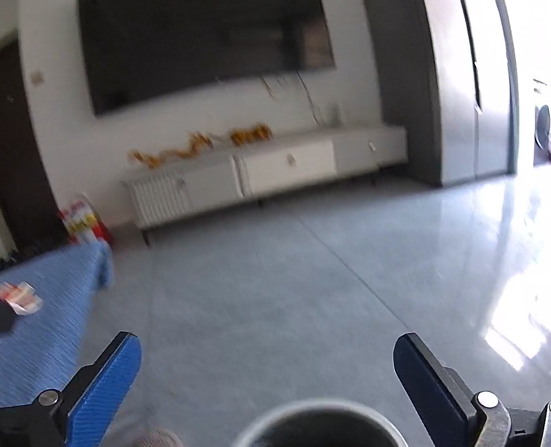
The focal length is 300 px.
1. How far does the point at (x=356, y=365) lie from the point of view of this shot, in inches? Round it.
27 inches
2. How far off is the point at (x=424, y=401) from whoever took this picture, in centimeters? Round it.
7 centimeters
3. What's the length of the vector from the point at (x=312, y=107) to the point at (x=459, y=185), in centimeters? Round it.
113 centimeters
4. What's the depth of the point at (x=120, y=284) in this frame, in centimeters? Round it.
125 centimeters
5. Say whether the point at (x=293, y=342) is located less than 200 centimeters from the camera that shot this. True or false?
True
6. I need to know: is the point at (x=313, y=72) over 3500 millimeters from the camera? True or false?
False
